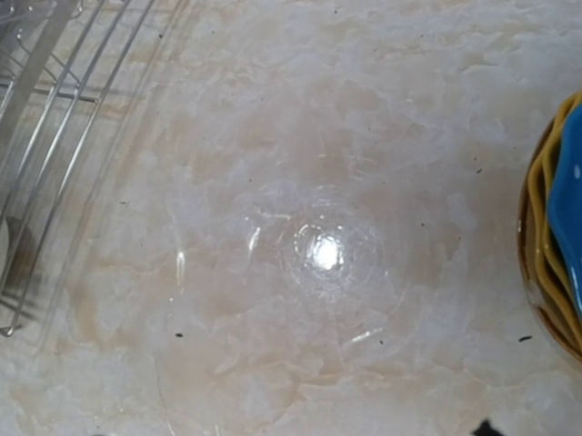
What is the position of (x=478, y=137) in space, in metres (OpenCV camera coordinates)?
(0.123, -0.052, 0.281)

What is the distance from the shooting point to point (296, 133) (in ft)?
1.04

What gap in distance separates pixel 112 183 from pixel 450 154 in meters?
0.25

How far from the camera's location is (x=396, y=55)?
0.31 meters

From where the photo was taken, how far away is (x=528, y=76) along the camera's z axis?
28.2 cm

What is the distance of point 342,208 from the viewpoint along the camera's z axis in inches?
11.56

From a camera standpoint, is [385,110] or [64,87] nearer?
[385,110]

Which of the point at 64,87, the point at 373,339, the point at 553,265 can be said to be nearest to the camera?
the point at 553,265

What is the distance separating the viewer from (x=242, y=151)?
32.4 cm

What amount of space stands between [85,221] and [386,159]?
0.757 ft

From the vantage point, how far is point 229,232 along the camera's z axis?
31.0 cm

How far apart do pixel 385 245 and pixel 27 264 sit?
284 millimetres

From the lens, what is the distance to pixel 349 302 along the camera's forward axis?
0.907ft

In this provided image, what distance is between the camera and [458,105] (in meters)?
0.29

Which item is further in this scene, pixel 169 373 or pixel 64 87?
pixel 64 87

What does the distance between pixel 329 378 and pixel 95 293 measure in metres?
0.18

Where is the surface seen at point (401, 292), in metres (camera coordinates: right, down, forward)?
(0.068, 0.044, 0.270)

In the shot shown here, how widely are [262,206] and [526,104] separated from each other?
0.614 feet

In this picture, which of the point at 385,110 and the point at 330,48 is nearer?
the point at 385,110

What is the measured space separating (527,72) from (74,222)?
35.2cm

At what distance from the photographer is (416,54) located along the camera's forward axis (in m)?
0.31

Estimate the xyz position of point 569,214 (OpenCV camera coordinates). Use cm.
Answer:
(13.4, -0.2, 19.9)

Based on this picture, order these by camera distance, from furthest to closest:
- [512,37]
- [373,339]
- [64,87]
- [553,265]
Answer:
[64,87], [512,37], [373,339], [553,265]
